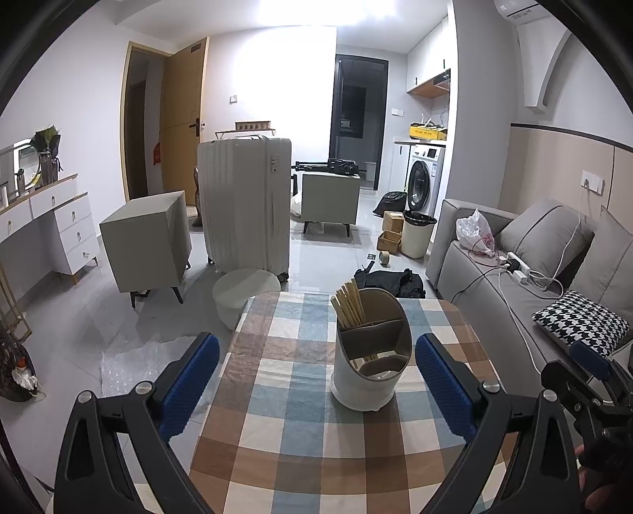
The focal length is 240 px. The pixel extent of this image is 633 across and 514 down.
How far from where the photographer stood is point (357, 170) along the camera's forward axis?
171.9 centimetres

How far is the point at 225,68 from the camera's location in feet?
6.57

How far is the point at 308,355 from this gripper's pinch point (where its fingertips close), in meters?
0.35

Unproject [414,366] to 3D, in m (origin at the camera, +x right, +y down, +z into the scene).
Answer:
(0.197, 0.194, 0.436)

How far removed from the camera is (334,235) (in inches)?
75.33

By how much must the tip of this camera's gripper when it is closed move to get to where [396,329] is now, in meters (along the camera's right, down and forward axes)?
(0.123, 0.055, 0.219)

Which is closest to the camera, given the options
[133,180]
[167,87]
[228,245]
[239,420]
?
[239,420]

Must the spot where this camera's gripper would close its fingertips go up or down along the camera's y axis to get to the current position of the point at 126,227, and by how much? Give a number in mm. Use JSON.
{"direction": "up", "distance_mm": 211}

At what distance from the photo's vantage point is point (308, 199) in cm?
175.3

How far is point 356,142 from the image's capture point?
374.5cm

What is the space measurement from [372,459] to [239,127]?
2758 millimetres

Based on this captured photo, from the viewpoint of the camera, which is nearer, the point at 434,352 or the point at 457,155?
the point at 434,352

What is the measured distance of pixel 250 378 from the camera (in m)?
0.40

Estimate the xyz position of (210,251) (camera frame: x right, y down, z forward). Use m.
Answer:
(-0.597, -0.105, 1.293)

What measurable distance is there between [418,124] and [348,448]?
101.55 inches

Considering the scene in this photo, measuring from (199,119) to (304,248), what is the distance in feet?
6.07

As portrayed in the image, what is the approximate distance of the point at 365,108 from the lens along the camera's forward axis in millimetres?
3381

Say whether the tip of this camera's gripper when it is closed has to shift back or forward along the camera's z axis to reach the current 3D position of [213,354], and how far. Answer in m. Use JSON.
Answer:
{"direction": "back", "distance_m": 0.030}

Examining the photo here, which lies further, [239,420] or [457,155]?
[457,155]

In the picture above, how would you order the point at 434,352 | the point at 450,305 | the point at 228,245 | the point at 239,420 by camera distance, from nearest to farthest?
the point at 434,352, the point at 239,420, the point at 450,305, the point at 228,245

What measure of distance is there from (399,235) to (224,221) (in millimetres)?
1261

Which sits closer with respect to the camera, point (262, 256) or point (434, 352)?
point (434, 352)

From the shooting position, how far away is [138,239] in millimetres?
828

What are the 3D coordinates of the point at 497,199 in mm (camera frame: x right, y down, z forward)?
(1429, -555, 1479)

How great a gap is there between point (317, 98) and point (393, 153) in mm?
1321

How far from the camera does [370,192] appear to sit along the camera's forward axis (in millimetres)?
3458

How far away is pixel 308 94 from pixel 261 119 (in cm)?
61.7
